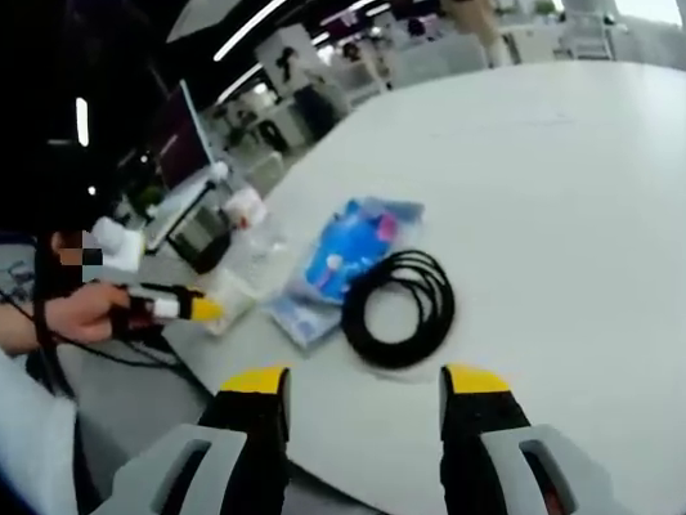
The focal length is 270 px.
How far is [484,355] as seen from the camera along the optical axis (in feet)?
0.612

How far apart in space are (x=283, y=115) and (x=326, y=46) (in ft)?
4.035

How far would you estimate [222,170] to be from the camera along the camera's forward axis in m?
0.376

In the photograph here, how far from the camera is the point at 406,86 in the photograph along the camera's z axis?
103.0 centimetres

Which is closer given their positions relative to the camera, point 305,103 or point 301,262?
point 301,262

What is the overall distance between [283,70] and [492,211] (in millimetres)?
3689

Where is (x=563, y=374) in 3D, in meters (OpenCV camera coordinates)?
(0.160, 0.089, 0.138)

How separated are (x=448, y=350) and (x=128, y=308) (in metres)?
0.350

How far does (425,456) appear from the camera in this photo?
0.154m

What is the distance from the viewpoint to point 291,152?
12.725ft

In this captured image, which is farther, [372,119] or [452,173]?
[372,119]

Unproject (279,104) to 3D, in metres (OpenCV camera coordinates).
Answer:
(-0.993, -2.324, 3.644)

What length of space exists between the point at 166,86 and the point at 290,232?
0.601 metres

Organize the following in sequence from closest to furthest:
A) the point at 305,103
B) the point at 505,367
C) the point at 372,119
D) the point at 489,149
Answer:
the point at 505,367 < the point at 489,149 < the point at 372,119 < the point at 305,103

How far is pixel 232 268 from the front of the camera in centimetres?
50.5

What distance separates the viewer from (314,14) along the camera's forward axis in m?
2.861

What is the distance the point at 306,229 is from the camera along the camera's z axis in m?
0.462

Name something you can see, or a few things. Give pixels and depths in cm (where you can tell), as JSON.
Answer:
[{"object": "cable coil", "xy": [402, 309]}, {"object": "tissue pack", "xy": [357, 250], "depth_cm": 32.4}]
